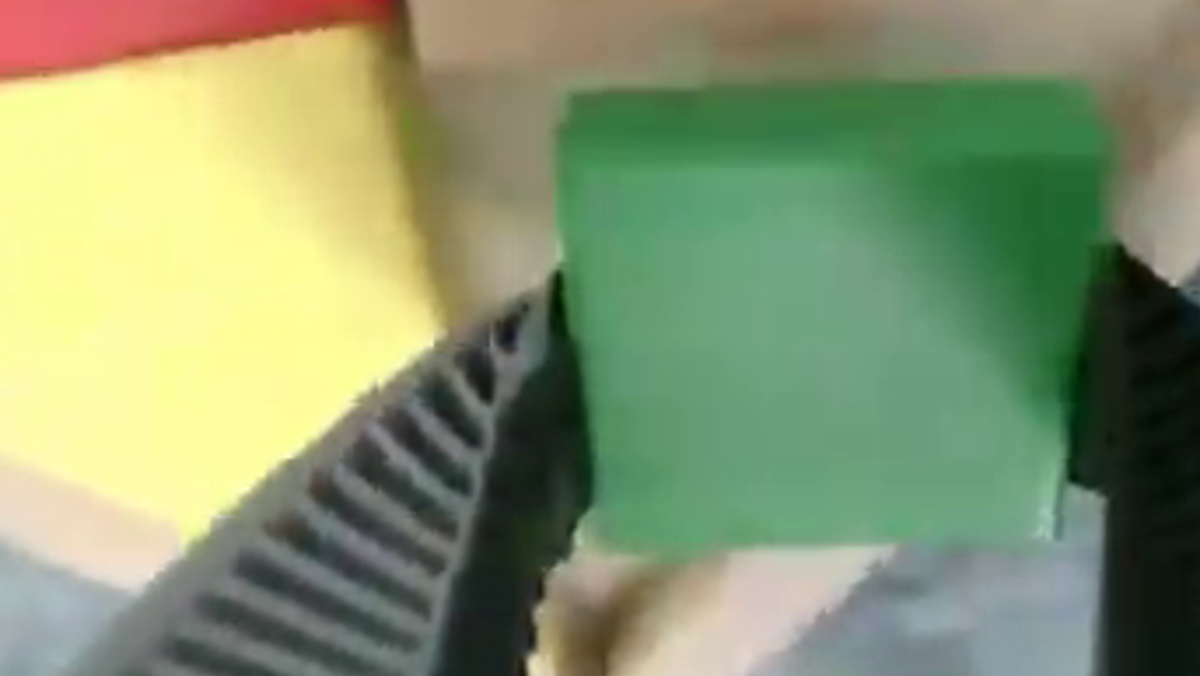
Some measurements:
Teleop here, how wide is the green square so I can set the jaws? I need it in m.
0.037
